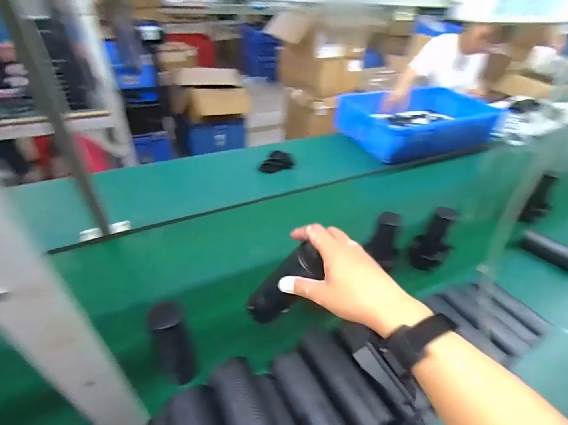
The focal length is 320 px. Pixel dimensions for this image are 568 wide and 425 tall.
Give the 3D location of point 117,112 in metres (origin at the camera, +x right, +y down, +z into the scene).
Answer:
(-0.759, -0.457, 1.548)

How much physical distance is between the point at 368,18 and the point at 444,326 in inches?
104.91

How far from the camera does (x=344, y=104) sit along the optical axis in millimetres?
1406

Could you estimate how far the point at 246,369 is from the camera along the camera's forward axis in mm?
395

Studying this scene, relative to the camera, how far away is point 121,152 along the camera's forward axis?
66.36 inches

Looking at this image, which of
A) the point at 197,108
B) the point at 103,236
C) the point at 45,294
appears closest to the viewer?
the point at 45,294

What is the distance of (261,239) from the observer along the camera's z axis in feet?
3.089

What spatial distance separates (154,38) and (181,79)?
470 mm

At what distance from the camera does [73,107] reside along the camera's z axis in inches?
52.14

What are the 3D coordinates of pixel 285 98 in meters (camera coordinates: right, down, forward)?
(0.025, -0.975, 2.821)

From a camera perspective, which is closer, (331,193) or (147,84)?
(331,193)

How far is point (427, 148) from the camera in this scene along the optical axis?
1.251 m

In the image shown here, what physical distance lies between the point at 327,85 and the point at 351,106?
48.88 inches

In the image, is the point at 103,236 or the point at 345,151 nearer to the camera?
the point at 103,236

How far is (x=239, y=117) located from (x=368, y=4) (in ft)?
4.071

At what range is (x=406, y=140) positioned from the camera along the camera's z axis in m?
1.173

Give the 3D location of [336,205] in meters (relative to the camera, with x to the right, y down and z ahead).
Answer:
(0.172, -0.022, 1.019)

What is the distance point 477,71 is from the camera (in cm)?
176.8

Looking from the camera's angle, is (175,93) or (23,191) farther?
(175,93)

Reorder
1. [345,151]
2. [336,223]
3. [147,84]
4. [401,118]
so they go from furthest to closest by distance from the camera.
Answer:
1. [147,84]
2. [401,118]
3. [345,151]
4. [336,223]

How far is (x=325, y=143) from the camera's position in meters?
1.304

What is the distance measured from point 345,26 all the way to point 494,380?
8.581ft

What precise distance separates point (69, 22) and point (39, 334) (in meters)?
1.330
